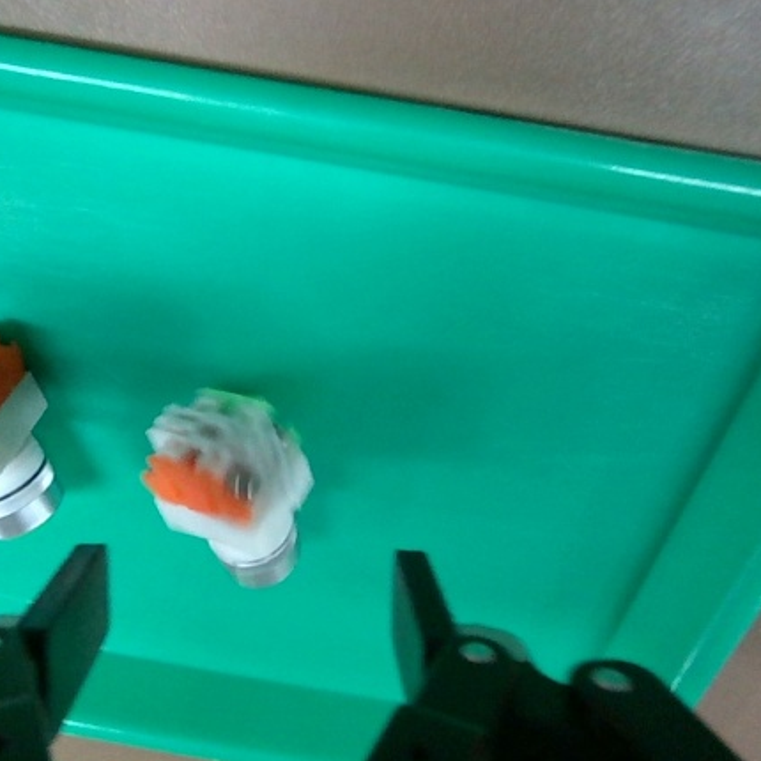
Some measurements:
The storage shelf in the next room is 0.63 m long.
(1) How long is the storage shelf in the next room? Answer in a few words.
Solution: 0.63 m
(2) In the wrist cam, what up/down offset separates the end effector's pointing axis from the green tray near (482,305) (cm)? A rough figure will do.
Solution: up: 7
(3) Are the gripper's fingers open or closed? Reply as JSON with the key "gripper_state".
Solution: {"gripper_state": "open"}
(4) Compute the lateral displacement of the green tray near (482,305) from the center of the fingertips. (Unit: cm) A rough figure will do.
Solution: right: 6
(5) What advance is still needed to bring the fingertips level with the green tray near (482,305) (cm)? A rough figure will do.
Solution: 4
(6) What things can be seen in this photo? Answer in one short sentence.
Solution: A green tray on a brownish surface holds two white parts with orange pieces and metallic ends, with black gripper fingers at the bottom edge.
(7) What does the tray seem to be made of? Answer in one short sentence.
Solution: The tray seems to be made of smooth, shiny plastic.
